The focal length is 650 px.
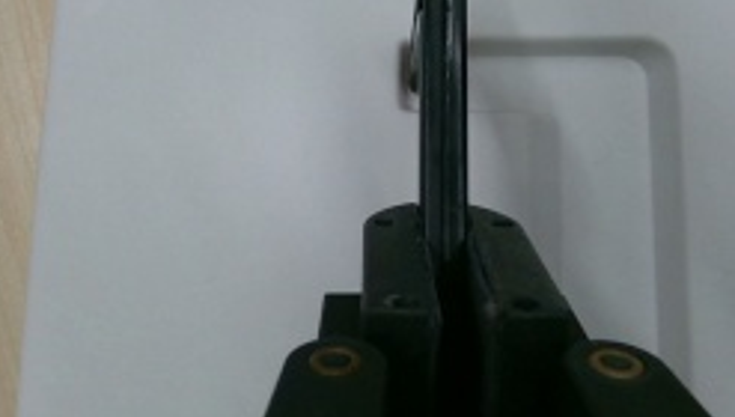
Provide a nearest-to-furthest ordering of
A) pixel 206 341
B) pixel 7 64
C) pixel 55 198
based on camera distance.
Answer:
pixel 206 341, pixel 55 198, pixel 7 64

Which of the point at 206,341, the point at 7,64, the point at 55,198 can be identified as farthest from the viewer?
the point at 7,64

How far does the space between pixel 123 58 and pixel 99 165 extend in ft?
0.08

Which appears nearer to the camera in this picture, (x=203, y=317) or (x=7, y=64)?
(x=203, y=317)

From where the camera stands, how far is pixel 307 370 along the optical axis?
69 millimetres

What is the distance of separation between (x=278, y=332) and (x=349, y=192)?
0.03 metres

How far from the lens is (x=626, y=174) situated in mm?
141

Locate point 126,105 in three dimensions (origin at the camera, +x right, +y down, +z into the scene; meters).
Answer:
(-0.055, -0.023, 0.147)

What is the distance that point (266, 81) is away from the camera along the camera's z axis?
14.4 cm

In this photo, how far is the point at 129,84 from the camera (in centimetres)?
14.7

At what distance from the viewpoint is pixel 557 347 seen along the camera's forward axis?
0.07 meters

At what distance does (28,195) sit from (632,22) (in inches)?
6.24

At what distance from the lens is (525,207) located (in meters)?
0.14

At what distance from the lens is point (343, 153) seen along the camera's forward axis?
128 millimetres

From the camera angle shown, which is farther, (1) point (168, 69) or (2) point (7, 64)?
(2) point (7, 64)

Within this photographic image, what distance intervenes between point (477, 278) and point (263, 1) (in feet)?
0.30

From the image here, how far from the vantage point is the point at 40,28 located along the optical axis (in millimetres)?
182

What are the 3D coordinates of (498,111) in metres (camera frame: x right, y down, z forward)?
(0.029, -0.021, 0.143)

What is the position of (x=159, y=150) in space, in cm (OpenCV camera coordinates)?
(-4.7, -1.3, 14.5)

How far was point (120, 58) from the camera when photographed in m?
0.15

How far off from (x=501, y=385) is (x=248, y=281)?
0.216ft

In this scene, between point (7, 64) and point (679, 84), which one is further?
point (7, 64)

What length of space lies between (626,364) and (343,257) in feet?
0.20
